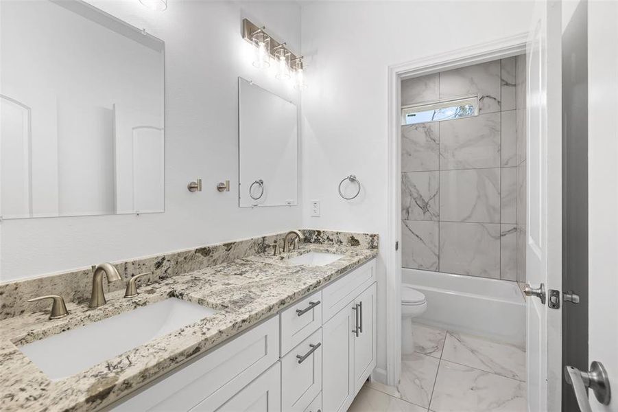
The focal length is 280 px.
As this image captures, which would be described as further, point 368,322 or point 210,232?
point 368,322

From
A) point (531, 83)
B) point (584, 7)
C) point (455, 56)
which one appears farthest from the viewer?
point (455, 56)

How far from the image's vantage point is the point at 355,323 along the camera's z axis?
5.22 feet

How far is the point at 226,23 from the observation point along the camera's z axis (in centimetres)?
159

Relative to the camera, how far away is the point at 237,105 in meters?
1.67

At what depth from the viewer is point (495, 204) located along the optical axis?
2.87 meters

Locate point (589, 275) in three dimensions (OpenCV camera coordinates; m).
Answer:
(0.56, 0.14, 0.56)

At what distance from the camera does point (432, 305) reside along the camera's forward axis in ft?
8.83

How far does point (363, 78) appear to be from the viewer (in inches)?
76.4

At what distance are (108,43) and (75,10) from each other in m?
0.12

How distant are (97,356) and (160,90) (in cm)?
105

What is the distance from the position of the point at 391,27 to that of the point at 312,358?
78.5 inches

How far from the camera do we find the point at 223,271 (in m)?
1.38

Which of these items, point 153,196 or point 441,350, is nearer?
point 153,196

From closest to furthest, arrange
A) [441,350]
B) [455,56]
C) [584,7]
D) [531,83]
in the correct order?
[584,7] → [531,83] → [455,56] → [441,350]

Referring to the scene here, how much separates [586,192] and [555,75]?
1.61 feet

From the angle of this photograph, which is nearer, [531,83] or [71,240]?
[71,240]

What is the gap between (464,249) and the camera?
118 inches

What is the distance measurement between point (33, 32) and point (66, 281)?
819 millimetres

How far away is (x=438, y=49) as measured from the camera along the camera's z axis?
5.64ft

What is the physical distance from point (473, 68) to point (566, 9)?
211 cm

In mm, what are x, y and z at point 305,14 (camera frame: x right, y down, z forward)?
(-26, -1475, 2182)

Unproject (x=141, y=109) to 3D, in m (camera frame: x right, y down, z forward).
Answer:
(-0.70, -0.40, 1.19)
